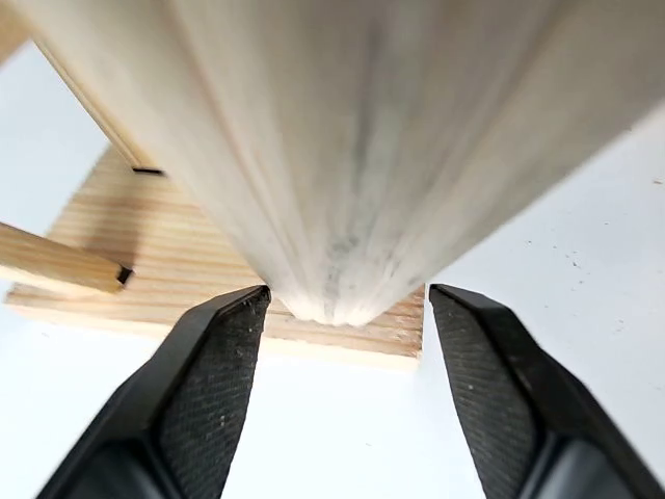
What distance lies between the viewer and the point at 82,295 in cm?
14.9

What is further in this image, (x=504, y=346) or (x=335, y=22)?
(x=504, y=346)

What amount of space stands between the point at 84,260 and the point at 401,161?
15.5 centimetres

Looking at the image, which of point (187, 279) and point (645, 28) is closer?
point (645, 28)

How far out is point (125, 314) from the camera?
148mm

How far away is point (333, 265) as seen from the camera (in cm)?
7.8

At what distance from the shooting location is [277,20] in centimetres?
3.6

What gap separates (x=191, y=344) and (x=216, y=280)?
0.315ft

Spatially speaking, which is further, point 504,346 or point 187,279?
point 187,279

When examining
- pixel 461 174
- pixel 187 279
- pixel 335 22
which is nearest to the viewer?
pixel 335 22

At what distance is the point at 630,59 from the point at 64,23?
9.0 cm

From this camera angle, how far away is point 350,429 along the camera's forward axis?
5.67 inches

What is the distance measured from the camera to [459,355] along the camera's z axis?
8.0 cm

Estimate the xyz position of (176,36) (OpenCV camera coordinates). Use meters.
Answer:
(-0.022, -0.031, 0.042)

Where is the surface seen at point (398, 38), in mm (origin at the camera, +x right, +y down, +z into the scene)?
(7, -27, 36)

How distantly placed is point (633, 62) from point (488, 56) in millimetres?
30

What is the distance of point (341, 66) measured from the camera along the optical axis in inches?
1.53

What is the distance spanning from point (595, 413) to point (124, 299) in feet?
0.584

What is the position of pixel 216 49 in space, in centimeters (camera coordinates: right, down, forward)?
(-1.6, -2.9, 4.1)

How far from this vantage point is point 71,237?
16.7cm

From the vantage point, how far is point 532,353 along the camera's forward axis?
61mm

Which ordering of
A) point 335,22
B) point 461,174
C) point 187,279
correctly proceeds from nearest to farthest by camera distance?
point 335,22, point 461,174, point 187,279

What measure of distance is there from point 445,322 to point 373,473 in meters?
0.089
